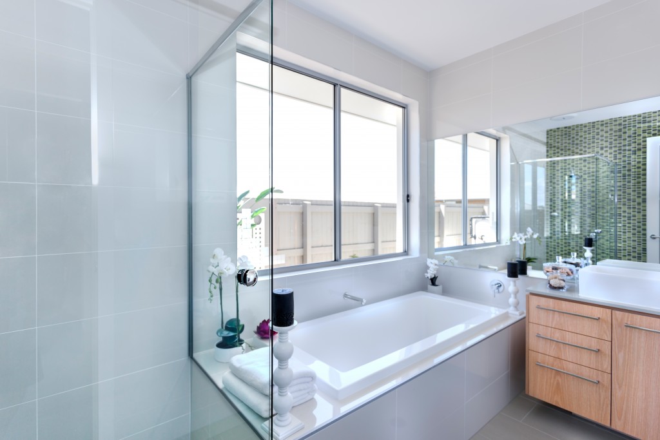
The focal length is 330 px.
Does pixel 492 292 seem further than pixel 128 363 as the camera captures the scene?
Yes

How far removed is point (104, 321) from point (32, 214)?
1.25ft

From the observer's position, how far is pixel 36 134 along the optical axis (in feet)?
3.05

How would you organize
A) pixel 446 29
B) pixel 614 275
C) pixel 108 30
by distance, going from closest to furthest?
pixel 108 30 → pixel 614 275 → pixel 446 29

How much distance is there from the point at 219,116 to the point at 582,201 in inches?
96.9

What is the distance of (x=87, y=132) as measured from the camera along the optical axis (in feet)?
3.29

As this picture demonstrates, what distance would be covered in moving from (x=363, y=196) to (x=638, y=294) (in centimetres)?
199

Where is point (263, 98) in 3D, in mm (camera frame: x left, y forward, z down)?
(228, 1131, -421)

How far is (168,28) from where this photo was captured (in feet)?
3.74

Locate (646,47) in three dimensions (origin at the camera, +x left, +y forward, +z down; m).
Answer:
(-1.92, 1.99, -1.05)

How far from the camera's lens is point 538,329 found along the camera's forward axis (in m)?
2.14

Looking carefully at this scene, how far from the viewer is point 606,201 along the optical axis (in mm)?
2188

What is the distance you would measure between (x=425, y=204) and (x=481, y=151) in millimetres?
691

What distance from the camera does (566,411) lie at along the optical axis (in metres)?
2.17

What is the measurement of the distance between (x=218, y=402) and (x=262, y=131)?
1007 mm

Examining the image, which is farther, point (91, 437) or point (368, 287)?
point (368, 287)

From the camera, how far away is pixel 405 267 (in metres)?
3.03

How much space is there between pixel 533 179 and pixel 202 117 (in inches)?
96.7

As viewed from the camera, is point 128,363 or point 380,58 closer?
point 128,363

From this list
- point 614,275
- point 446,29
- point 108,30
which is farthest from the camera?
point 446,29

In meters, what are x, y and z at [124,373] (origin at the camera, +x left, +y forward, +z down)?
(0.69, 1.10, 0.52)

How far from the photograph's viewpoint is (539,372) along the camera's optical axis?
2.13m

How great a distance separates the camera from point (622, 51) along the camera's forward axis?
207 cm
